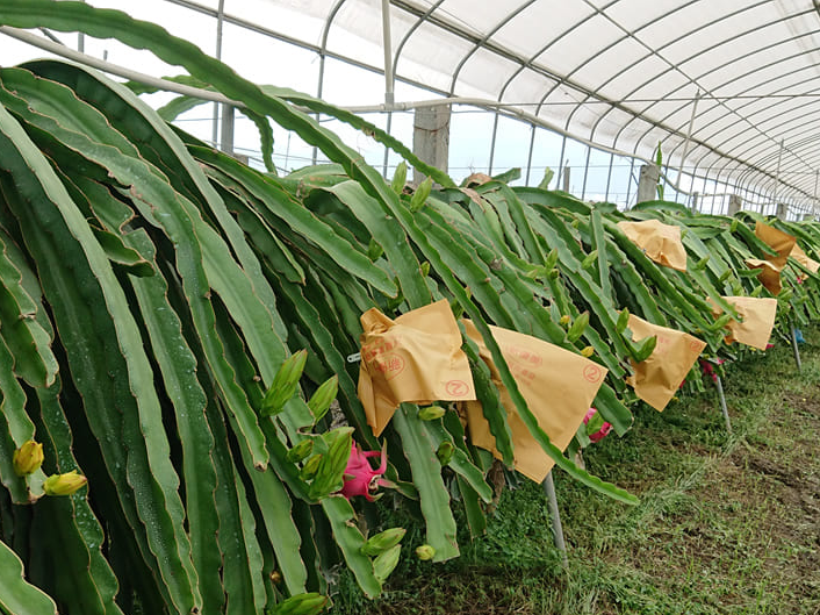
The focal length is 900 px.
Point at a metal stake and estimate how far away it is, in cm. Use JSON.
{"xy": [555, 519], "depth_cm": 225.2}
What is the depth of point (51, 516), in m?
1.153
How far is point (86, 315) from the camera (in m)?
1.240
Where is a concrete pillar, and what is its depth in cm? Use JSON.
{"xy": [431, 137], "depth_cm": 288.7}
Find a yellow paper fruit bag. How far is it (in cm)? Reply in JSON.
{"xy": [540, 391], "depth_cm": 169.2}
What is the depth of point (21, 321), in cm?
116.9
